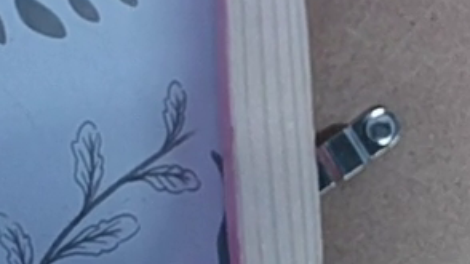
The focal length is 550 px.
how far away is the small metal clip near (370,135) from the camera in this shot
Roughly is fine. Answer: 0.11 meters from the camera.
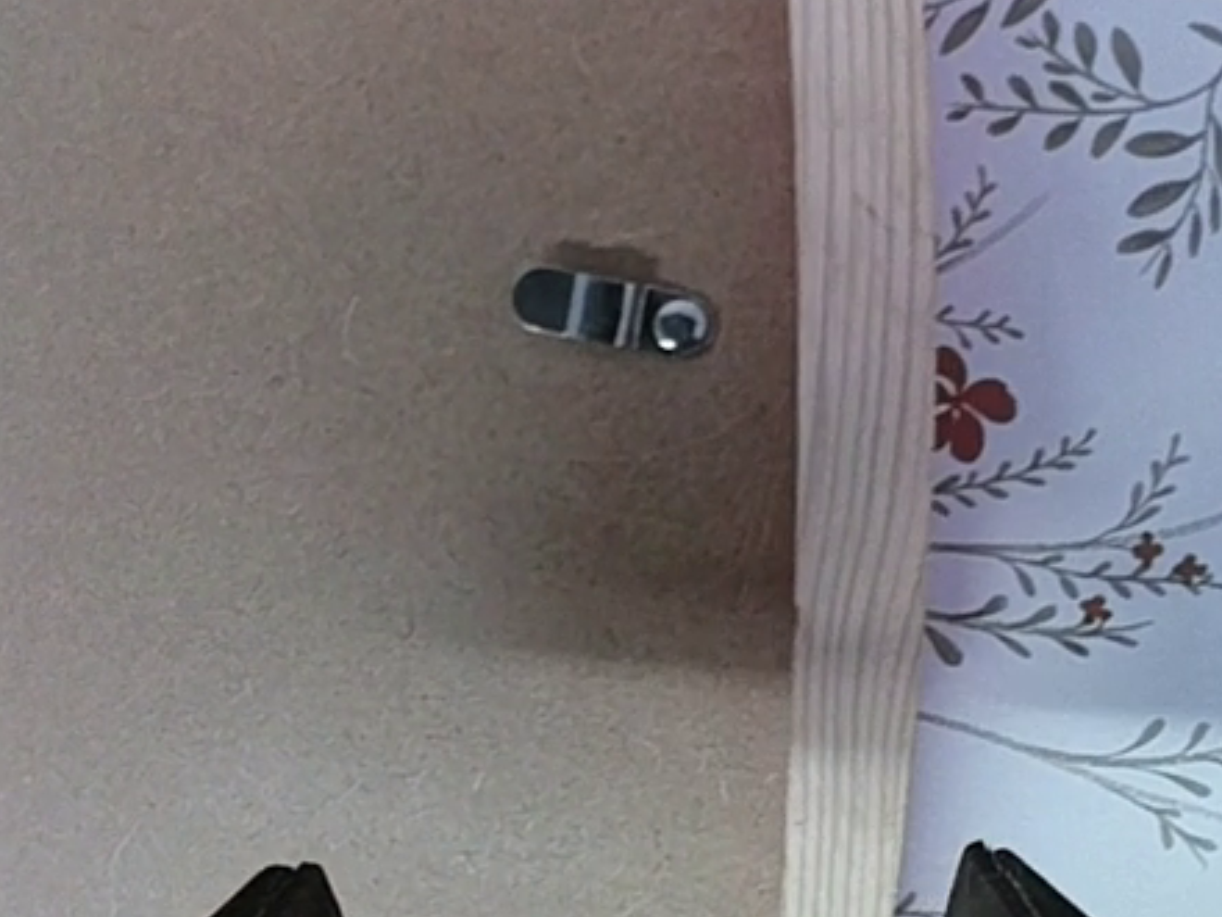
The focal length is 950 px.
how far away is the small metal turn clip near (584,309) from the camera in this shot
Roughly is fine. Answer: 0.12 meters from the camera.
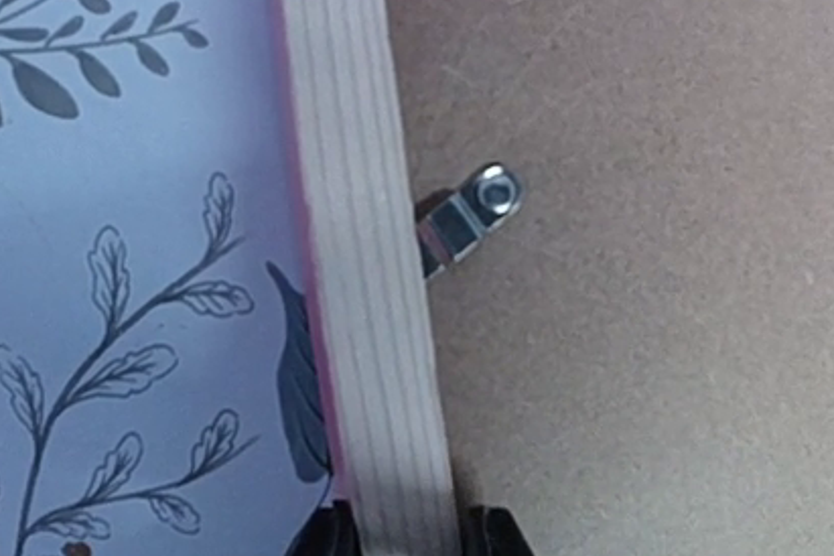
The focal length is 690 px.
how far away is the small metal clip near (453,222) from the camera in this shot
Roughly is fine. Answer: 0.11 meters from the camera.
